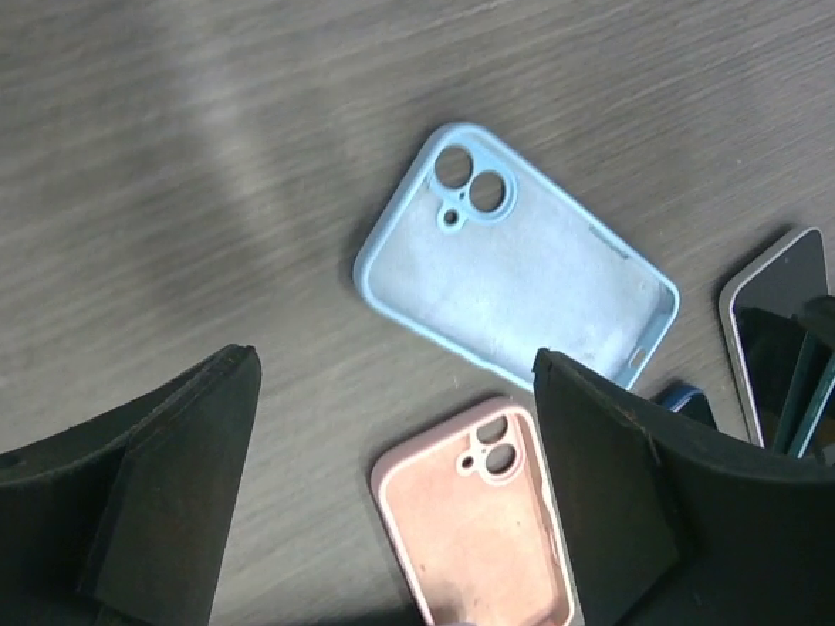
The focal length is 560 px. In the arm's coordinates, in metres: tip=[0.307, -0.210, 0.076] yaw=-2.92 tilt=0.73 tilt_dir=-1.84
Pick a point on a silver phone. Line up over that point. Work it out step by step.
Silver phone: at (786, 277)
Going straight down, the gripper lands at: (331, 299)
Gap right in the image ~ 0.243 m
Gap up in the image ~ -0.012 m (as if seen from straight overhead; perspective puts the point's pixel above the landing spot)
Image right, in the arm's axes = (cos(yaw), sin(yaw)) = (cos(-2.92), sin(-2.92)) = (-0.976, -0.220)
Image up, in the arm's axes = (-sin(yaw), cos(yaw)) = (0.220, -0.976)
Move = gap right * image right + gap up * image up = 0.243 * (-0.976, -0.220) + (-0.012) * (0.220, -0.976) = (-0.240, -0.042) m
Goal = tip + move = (0.307, -0.210) + (-0.240, -0.042) = (0.067, -0.252) m
Distance to move = sqrt((-0.240)**2 + (-0.042)**2) = 0.244 m
Lined up before the move (within 0.02 m)? 0.244 >= 0.02, so no
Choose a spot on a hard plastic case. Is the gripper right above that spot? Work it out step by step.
Hard plastic case: at (501, 284)
Going straight down, the gripper lands at: (331, 299)
Gap right in the image ~ 0.074 m
Gap up in the image ~ -0.001 m
Image right, in the arm's axes = (cos(yaw), sin(yaw)) = (cos(-2.92), sin(-2.92)) = (-0.976, -0.220)
Image up, in the arm's axes = (-sin(yaw), cos(yaw)) = (0.220, -0.976)
Move = gap right * image right + gap up * image up = 0.074 * (-0.976, -0.220) + (-0.001) * (0.220, -0.976) = (-0.072, -0.015) m
Goal = tip + move = (0.307, -0.210) + (-0.072, -0.015) = (0.235, -0.225) m
Distance to move = sqrt((-0.072)**2 + (-0.015)**2) = 0.074 m
Lined up (within 0.02 m)? 0.074 >= 0.02, so no
